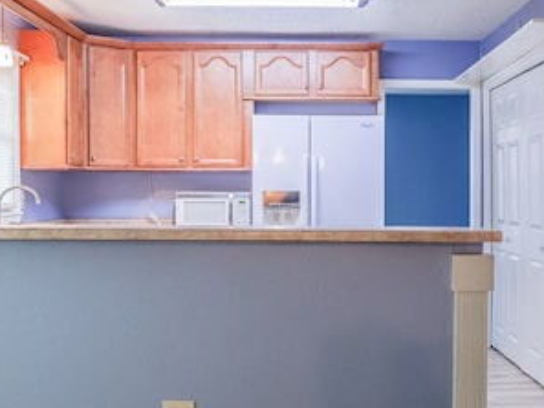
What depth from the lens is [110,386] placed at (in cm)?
263

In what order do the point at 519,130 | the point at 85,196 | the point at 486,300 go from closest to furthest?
1. the point at 486,300
2. the point at 519,130
3. the point at 85,196

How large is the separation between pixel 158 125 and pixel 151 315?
304cm

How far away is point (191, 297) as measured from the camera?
2.61m

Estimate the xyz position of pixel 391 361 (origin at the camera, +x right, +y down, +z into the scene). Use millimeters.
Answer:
(426, 563, 2553)

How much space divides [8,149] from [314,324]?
3.10m

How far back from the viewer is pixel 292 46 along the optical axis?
214 inches

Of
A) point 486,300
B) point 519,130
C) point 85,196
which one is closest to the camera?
point 486,300

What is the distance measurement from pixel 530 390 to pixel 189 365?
263cm

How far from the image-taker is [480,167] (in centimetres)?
574

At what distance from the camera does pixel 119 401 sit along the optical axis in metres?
2.62

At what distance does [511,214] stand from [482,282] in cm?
275

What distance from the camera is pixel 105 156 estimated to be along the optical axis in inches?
213

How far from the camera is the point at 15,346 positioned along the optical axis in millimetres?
2653

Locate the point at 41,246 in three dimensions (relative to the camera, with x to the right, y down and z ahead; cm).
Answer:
(-81, 15, 264)

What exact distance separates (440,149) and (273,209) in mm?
2866

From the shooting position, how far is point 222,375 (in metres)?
2.60

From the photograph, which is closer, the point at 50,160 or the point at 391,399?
the point at 391,399

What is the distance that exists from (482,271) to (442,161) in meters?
5.04

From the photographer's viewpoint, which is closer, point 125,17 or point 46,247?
point 46,247

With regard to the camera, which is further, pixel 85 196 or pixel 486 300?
pixel 85 196

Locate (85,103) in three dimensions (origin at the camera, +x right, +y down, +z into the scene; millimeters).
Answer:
(-1316, -710, 5309)

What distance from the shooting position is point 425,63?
577 centimetres
